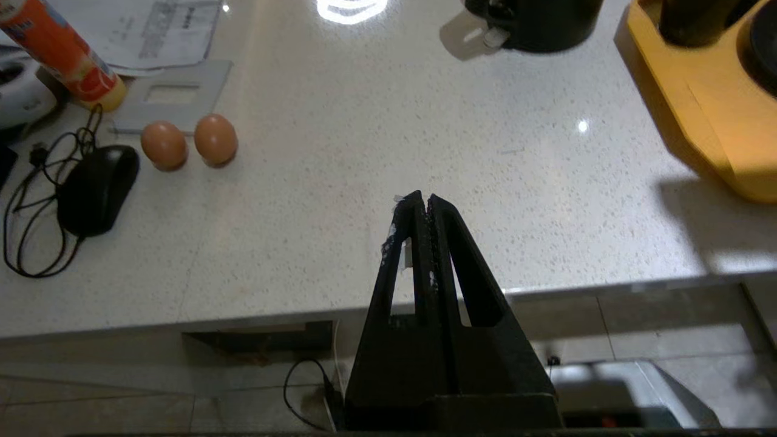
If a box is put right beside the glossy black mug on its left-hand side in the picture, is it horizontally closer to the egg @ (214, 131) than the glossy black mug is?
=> yes
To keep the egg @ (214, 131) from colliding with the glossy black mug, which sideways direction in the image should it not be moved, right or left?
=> right
